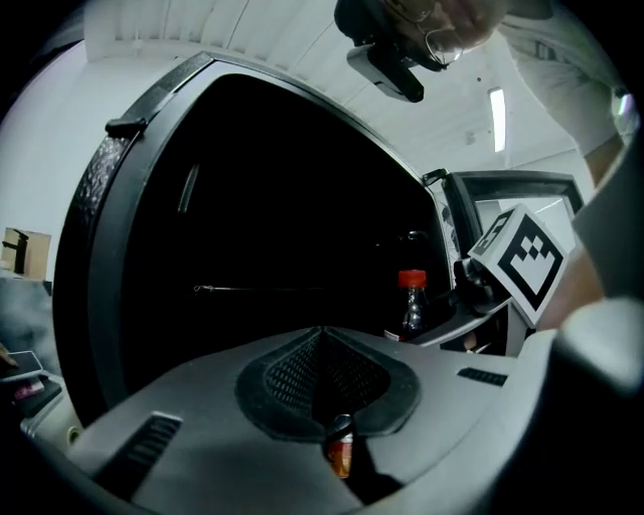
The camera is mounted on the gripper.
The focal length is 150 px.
> How far is pixel column 413, row 146 from where the picture was taken in centimetres? No need to be exact.
Around 190 cm.
> What's the distance to pixel column 431, row 165 from the camera position in centimetres? No need to be exact.
Around 222 cm.
> Distance of pixel column 403, row 132 from camera < 410 cm? True or false?
True.
> Depth reading at pixel column 420, row 129 in centimetres? No need to be exact.
Around 157 cm.
> If you measured from the camera, would pixel column 414, row 293 or pixel column 399, row 129 be closer?
Pixel column 414, row 293.
> At what distance from the camera does pixel column 376, row 126 appear in centimetres? No need to be exact.
Around 164 cm.
